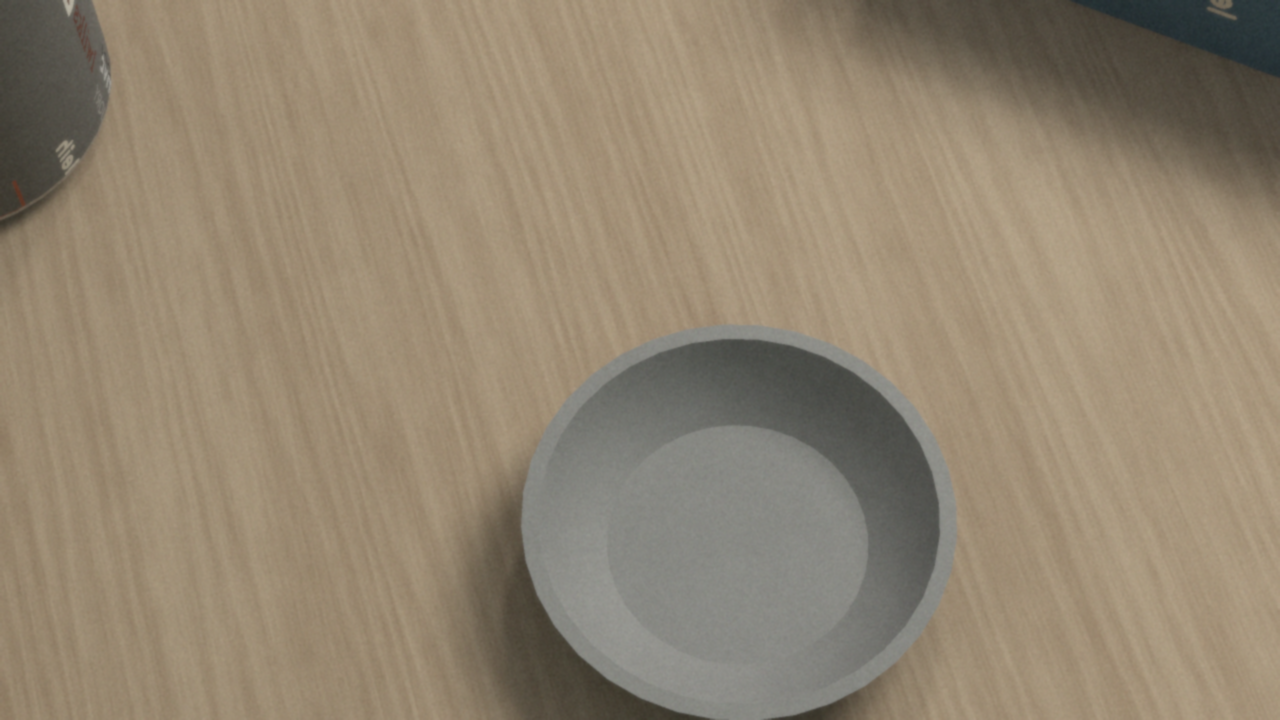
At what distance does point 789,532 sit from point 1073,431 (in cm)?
5.8

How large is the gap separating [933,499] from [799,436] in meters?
0.03

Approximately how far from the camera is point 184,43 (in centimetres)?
52.8

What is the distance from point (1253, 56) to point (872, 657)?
0.509 ft

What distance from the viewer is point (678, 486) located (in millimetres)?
476

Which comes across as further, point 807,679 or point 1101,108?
point 1101,108

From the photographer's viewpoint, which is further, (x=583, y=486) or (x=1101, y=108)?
(x=1101, y=108)

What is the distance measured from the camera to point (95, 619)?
1.538 feet

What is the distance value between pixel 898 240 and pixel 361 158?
0.349 ft

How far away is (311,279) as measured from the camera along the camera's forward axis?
502mm

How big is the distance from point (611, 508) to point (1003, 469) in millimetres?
73

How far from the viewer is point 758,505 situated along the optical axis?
1.554ft

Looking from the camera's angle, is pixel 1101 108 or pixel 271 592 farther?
pixel 1101 108

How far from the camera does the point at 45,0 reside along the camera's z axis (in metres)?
0.47

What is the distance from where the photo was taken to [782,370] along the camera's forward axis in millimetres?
479

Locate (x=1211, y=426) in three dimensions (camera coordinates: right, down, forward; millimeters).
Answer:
(106, 12, 485)

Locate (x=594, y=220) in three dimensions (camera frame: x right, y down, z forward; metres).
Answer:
(-0.009, -0.027, 0.507)

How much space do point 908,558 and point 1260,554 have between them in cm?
6.5

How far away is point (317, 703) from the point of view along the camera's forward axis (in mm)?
461

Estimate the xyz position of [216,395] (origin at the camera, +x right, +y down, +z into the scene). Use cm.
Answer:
(-7.9, 0.7, 49.0)

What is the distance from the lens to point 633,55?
526mm
